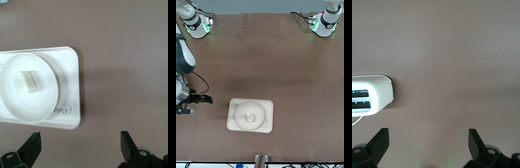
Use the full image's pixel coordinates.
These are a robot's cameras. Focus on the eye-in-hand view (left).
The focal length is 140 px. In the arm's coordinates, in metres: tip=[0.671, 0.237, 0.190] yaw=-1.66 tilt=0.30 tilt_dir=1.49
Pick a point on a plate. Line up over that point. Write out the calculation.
Plate: pixel (45, 98)
Where the gripper would land: (107, 99)
Error right in the picture ≈ -0.176 m
Error up in the picture ≈ -0.005 m
Picture right, in the arm's axes = (cos(yaw), sin(yaw)) = (cos(-1.66), sin(-1.66)) = (-0.089, -0.996)
Picture up, in the arm's axes = (-sin(yaw), cos(yaw)) = (0.996, -0.089)
Move = error right * picture right + error up * picture up = -0.176 * (-0.089, -0.996) + (-0.005) * (0.996, -0.089) = (0.011, 0.176) m
Target = tip + move = (0.671, 0.237) + (0.011, 0.176) = (0.682, 0.413) m
Length of the move = sqrt(0.011^2 + 0.176^2) = 0.176 m
Already lined up (within 0.02 m)? 0.176 >= 0.02, so no
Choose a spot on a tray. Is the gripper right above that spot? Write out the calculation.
Tray: pixel (70, 70)
Where the gripper would land: (107, 99)
Error right in the picture ≈ -0.097 m
Error up in the picture ≈ 0.075 m
Picture right, in the arm's axes = (cos(yaw), sin(yaw)) = (cos(-1.66), sin(-1.66)) = (-0.089, -0.996)
Picture up, in the arm's axes = (-sin(yaw), cos(yaw)) = (0.996, -0.089)
Move = error right * picture right + error up * picture up = -0.097 * (-0.089, -0.996) + 0.075 * (0.996, -0.089) = (0.083, 0.090) m
Target = tip + move = (0.671, 0.237) + (0.083, 0.090) = (0.754, 0.327) m
Length of the move = sqrt(0.083^2 + 0.090^2) = 0.122 m
Lined up (within 0.02 m)? 0.122 >= 0.02, so no
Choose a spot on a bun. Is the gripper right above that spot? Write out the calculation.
Bun: pixel (25, 82)
Where the gripper would land: (107, 99)
Error right in the picture ≈ -0.224 m
Error up in the picture ≈ 0.041 m
Picture right, in the arm's axes = (cos(yaw), sin(yaw)) = (cos(-1.66), sin(-1.66)) = (-0.089, -0.996)
Picture up, in the arm's axes = (-sin(yaw), cos(yaw)) = (0.996, -0.089)
Move = error right * picture right + error up * picture up = -0.224 * (-0.089, -0.996) + 0.041 * (0.996, -0.089) = (0.061, 0.219) m
Target = tip + move = (0.671, 0.237) + (0.061, 0.219) = (0.732, 0.456) m
Length of the move = sqrt(0.061^2 + 0.219^2) = 0.227 m
Lined up (within 0.02 m)? 0.227 >= 0.02, so no
